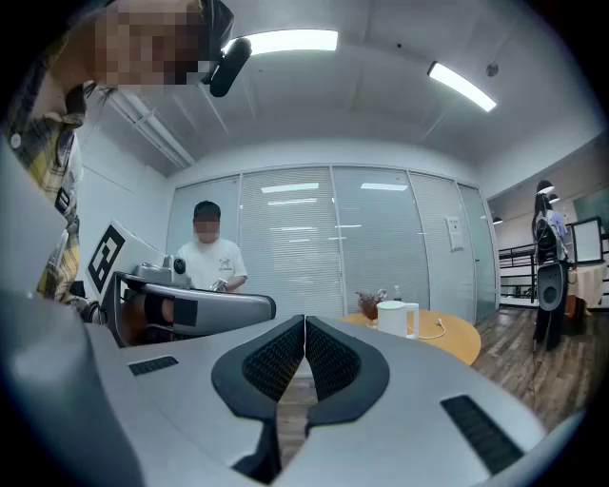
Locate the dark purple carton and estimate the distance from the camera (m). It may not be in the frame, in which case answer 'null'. null
